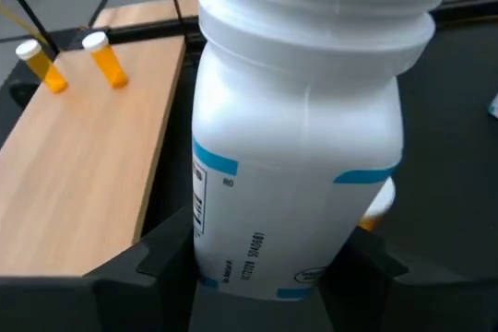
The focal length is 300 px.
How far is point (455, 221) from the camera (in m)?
0.248
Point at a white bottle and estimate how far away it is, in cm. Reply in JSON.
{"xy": [297, 124], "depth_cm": 4.7}
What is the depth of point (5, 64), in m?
2.271
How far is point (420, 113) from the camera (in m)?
0.313
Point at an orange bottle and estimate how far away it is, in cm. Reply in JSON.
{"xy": [96, 44], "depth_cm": 31.6}
